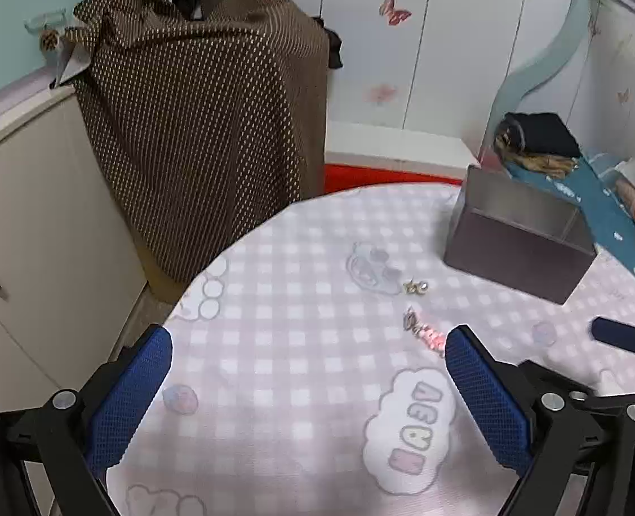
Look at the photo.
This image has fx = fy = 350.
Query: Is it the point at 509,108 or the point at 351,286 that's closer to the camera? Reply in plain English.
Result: The point at 351,286, it seems.
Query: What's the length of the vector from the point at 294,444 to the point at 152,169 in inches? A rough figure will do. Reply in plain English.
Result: Straight line: 28 inches.
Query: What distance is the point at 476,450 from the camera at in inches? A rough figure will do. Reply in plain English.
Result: Its depth is about 7 inches.
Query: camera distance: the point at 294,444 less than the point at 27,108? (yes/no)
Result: Yes
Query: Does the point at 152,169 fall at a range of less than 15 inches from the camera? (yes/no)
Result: No
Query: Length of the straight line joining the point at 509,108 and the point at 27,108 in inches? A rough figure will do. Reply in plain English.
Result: They're about 63 inches apart.
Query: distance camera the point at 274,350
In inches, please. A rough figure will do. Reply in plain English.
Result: 9 inches from the camera.
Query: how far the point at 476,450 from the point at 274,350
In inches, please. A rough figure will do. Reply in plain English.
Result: Approximately 6 inches.
